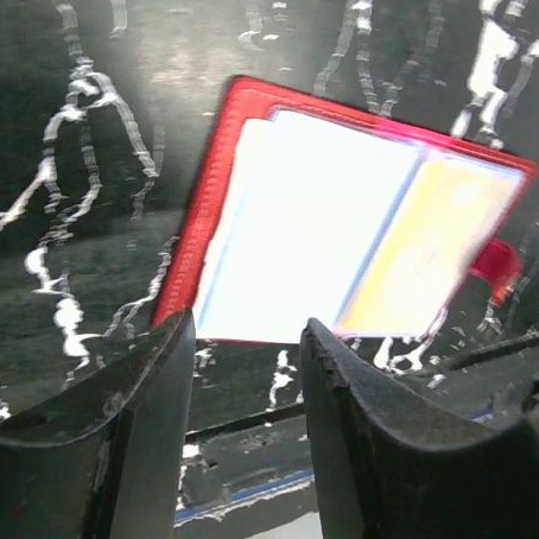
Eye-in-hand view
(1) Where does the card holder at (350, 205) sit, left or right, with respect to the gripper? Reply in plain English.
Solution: To grasp the card holder at (350, 205), the jaws have to slide right.
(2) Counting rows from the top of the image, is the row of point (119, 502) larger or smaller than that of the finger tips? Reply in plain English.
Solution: The row number is larger for point (119, 502).
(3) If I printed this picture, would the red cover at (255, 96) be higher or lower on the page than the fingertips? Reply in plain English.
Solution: In the picture, the red cover at (255, 96) appears higher than the fingertips.
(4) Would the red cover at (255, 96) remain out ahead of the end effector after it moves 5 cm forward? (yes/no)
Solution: yes
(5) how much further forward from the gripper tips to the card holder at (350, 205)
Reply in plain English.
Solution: Only counting the approach direction, the card holder at (350, 205) is forward of the fingertip plane by 6.5 cm.
